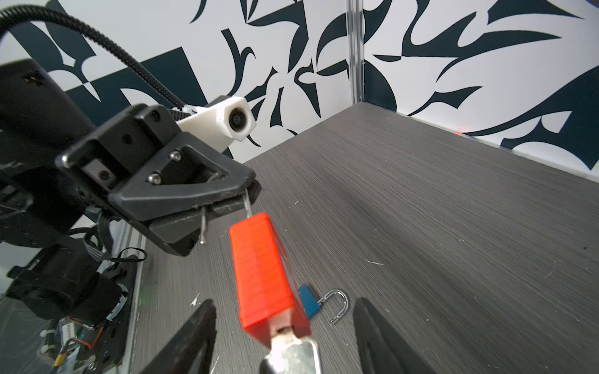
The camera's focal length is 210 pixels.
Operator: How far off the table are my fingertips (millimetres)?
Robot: 209 mm
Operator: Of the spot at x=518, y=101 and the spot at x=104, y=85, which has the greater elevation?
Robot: the spot at x=104, y=85
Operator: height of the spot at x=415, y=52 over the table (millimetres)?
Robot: 127 mm
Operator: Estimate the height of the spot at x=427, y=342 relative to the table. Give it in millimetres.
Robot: 0 mm
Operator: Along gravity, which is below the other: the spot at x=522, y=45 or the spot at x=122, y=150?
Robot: the spot at x=522, y=45
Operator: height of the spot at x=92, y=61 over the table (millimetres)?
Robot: 317 mm
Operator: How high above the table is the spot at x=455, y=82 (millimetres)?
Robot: 75 mm
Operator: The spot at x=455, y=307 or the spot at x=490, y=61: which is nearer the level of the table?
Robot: the spot at x=455, y=307
